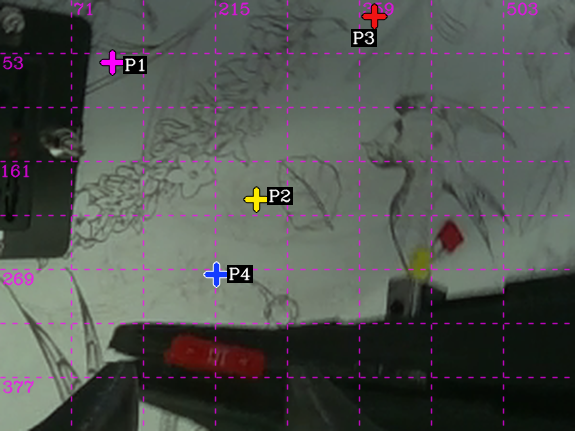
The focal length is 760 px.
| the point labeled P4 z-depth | 331 mm |
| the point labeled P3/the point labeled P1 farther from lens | the point labeled P3 |
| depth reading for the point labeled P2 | 334 mm |
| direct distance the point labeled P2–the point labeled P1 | 92 mm |
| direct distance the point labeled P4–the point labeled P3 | 135 mm |
